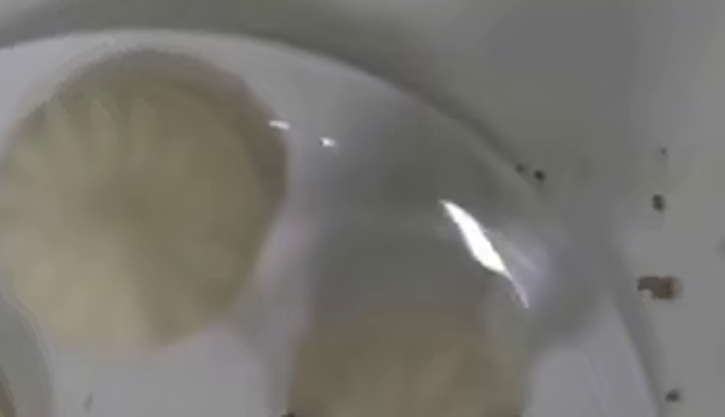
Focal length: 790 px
- Depth check: which is nearer the camera, the spot at pixel column 413, row 31 or the spot at pixel column 50, row 306?
- the spot at pixel column 50, row 306
- The spot at pixel column 34, row 330 vs the spot at pixel column 709, row 93: is the first one farther from the camera?
- no
- How far from the camera would you say the spot at pixel column 3, row 342 is in m? Round it.
- 0.24 m
- What distance separates the spot at pixel column 380, row 292 from the camera in m? Round it.
- 0.25 m
- What depth does the camera see the spot at pixel column 162, row 3 at in m? Round it.
- 0.27 m
